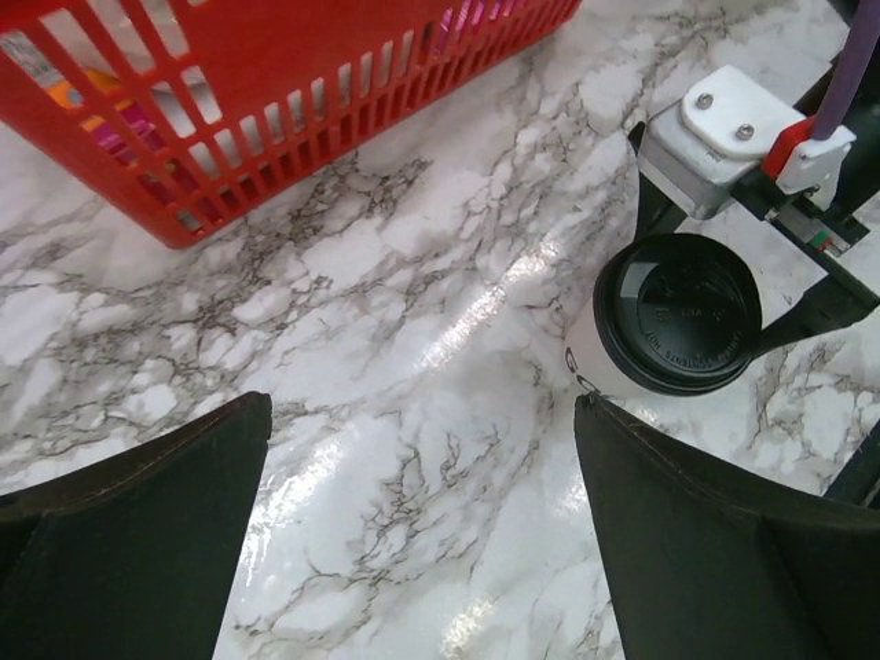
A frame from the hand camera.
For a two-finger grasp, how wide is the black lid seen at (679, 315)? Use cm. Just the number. 8
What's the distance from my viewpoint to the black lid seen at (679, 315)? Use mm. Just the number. 274
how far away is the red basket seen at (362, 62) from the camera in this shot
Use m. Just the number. 0.31
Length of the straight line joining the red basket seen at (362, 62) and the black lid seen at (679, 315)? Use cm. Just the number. 23
